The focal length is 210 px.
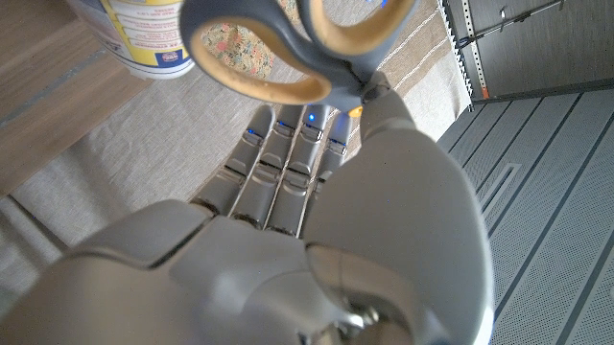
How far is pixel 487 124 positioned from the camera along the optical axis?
185.6 cm

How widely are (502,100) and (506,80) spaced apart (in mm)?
175

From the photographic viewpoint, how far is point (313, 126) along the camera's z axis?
0.14m

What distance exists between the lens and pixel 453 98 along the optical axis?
100.8cm

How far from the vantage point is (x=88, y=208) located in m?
0.55

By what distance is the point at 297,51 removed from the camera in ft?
0.26

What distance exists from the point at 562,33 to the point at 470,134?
0.76m

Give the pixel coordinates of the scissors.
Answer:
[298, 48]

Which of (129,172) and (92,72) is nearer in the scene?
(92,72)

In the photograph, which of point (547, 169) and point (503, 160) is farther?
point (503, 160)

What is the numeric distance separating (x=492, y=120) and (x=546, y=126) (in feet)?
1.18

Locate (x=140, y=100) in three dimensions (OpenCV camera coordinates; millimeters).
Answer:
(-440, -191, 552)

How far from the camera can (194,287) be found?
0.05 metres

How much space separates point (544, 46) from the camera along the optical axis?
5.021 feet

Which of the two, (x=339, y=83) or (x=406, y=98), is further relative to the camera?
(x=406, y=98)

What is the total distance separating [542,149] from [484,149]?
0.32 meters

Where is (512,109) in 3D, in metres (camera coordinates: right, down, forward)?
(1.702, -0.547, 1.798)

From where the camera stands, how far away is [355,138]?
0.85 metres
